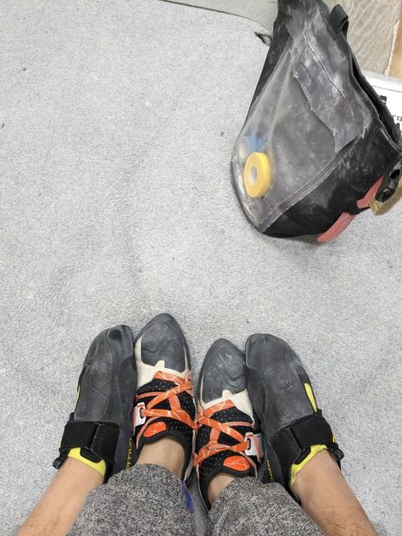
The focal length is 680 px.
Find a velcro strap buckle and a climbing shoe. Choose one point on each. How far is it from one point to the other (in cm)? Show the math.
Velcro strap buckle: pixel (303, 440), depth: about 81.1 cm
Climbing shoe: pixel (225, 419), depth: about 85.4 cm
Difference in the image plane: about 9.3 cm
Depth difference = 85.4 - 81.1 = 4.3 cm
Straight-line distance = sqrt(difference in the image plane^2 + depth difference^2) = sqrt(9.3^2 + 4.3^2) = 10.2 cm
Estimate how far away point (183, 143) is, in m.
0.947
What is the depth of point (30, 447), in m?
0.847
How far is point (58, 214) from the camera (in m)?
0.916
